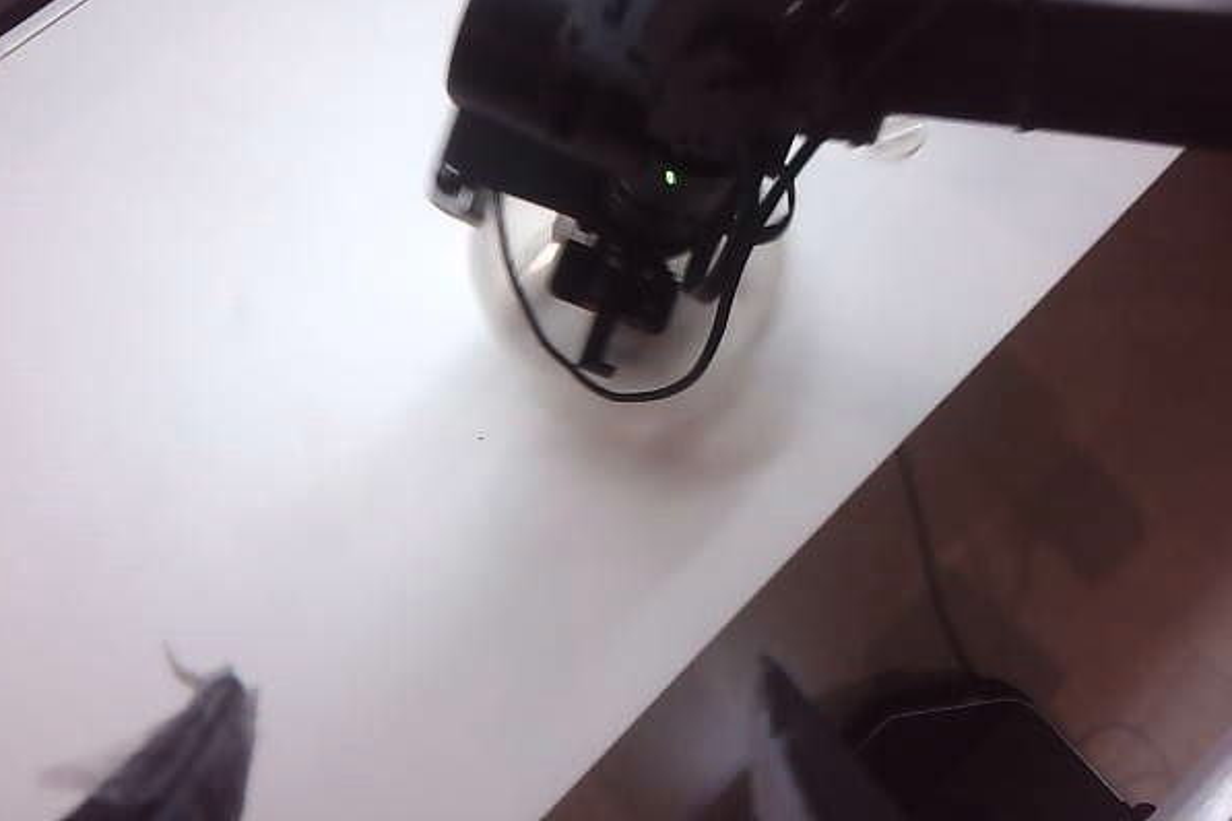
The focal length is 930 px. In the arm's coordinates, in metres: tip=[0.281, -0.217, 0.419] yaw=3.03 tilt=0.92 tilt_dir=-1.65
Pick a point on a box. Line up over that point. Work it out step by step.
Box: pixel (758, 316)
Going straight down, the gripper lands at: (596, 733)
Error right in the picture ≈ 0.087 m
Error up in the picture ≈ 0.215 m
Picture right, in the arm's axes = (cos(yaw), sin(yaw)) = (cos(3.03), sin(3.03)) = (-0.994, 0.111)
Picture up, in the arm's axes = (-sin(yaw), cos(yaw)) = (-0.111, -0.994)
Move = error right × picture right + error up × picture up = 0.087 × (-0.994, 0.111) + 0.215 × (-0.111, -0.994) = (-0.110, -0.204) m
New position = tip + move = (0.281, -0.217) + (-0.110, -0.204) = (0.171, -0.421) m
Distance to move = √((-0.110)² + (-0.204)²) = 0.232 m
Already lined up (within 0.02 m)? 0.232 ≥ 0.02, so no
